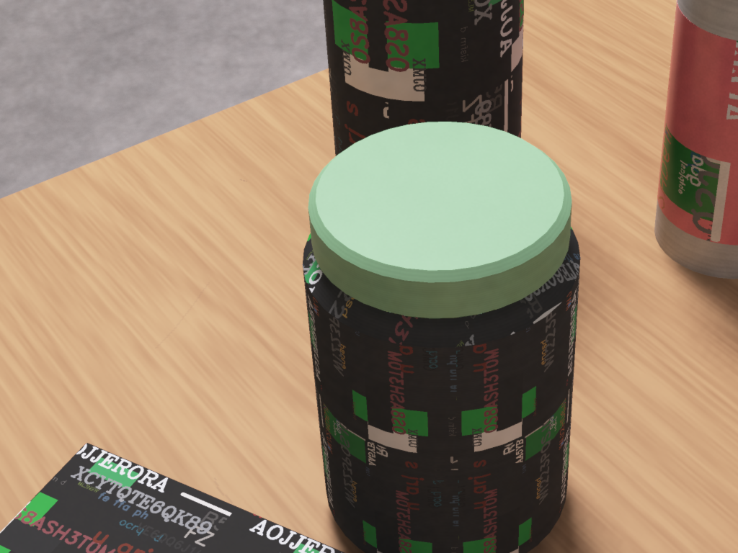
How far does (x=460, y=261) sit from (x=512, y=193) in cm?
2.9

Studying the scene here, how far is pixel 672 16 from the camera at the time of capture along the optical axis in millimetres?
633

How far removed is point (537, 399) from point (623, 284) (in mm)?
142

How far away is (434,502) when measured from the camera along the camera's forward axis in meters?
0.377

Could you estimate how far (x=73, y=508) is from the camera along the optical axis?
41.8 cm

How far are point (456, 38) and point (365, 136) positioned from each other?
53 millimetres

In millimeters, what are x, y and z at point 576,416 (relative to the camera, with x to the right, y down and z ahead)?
(65, 44, 450)

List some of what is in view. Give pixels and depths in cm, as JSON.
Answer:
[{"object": "jar", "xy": [443, 338], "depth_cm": 34.2}]

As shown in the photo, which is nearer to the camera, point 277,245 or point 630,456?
point 630,456

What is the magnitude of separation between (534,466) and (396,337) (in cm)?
6.3

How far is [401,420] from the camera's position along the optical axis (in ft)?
1.182

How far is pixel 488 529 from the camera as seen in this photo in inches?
15.22

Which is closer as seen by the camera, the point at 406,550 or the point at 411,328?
the point at 411,328

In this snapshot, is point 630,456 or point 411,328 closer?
point 411,328

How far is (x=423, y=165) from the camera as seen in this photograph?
1.196ft

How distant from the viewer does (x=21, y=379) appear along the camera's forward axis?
0.475 metres

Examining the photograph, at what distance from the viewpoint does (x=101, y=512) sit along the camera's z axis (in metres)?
0.416

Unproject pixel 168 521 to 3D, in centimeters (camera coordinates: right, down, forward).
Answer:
(-5.8, 7.0, 41.2)
